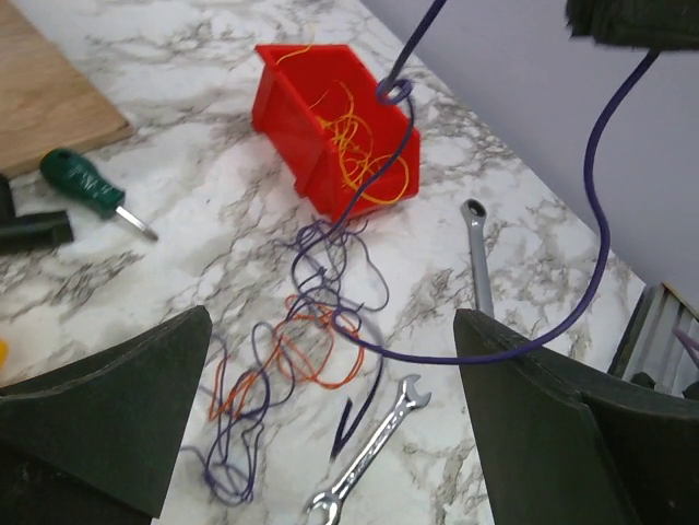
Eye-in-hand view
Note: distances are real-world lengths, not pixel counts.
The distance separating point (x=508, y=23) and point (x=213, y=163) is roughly forty-nine centimetres.
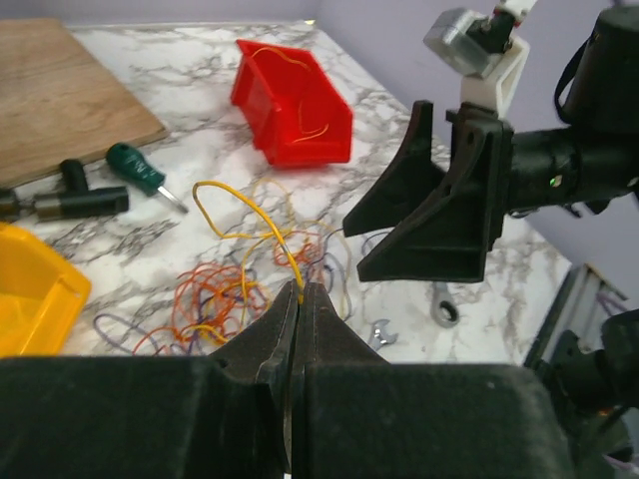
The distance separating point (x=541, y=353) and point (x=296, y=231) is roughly thirty-seven centimetres.
